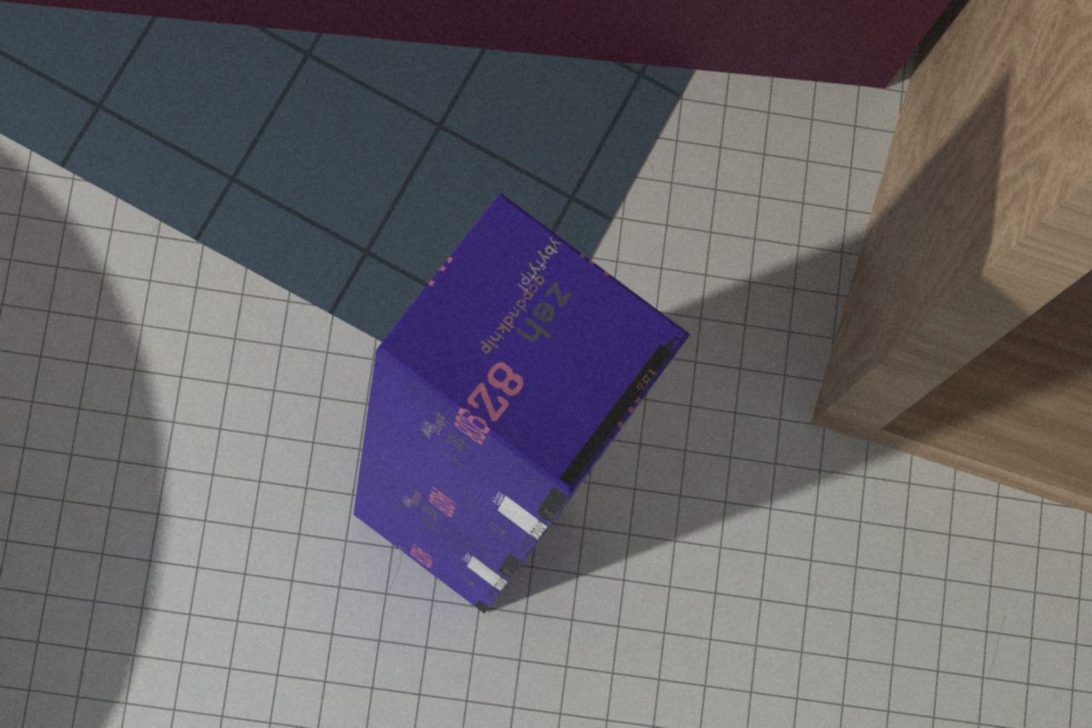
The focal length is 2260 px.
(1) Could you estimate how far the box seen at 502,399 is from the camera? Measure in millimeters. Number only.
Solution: 401
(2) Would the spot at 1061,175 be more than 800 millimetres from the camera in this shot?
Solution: No.
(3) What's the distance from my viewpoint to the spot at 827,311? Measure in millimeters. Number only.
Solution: 617
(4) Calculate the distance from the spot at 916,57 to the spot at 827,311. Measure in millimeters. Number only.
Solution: 79
